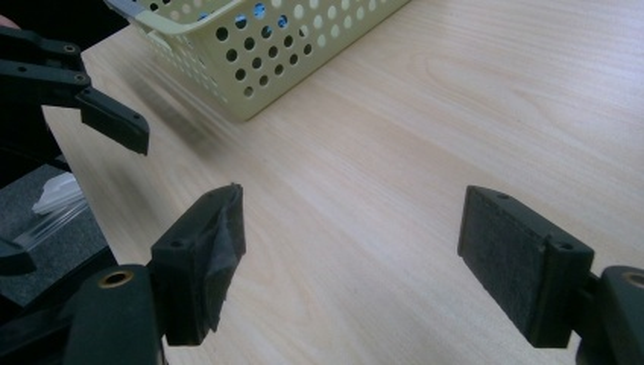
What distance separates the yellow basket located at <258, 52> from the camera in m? I'd say 0.228 m.
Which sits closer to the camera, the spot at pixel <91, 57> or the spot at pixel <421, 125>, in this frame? It looks like the spot at pixel <421, 125> is nearer.
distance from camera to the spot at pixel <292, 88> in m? Looks like 0.269 m.
